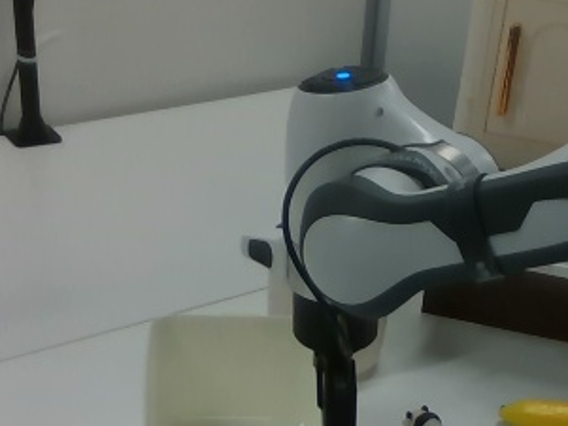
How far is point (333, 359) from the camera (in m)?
0.972
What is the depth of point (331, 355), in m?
0.970
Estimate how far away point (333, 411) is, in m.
0.962
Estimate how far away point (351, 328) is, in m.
0.957
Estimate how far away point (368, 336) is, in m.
0.973
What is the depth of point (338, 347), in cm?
96.5
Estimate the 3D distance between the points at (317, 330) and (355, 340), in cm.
3.3
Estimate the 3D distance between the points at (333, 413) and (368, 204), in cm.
25.0
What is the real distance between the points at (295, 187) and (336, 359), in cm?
15.9
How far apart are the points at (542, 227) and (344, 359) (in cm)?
30.6
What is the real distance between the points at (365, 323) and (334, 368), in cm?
4.8
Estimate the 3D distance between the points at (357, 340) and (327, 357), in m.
0.029
